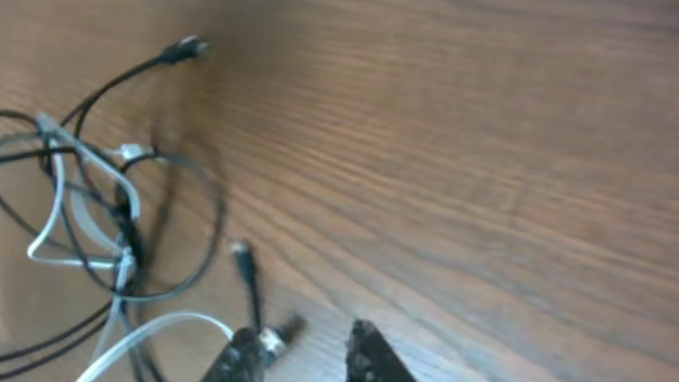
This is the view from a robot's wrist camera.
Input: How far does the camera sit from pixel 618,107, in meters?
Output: Somewhere near 0.260 meters.
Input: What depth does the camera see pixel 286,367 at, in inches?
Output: I'd estimate 12.7 inches.
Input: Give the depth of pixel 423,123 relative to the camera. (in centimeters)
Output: Maybe 30.6 centimeters.
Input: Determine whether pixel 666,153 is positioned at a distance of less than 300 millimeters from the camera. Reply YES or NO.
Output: YES
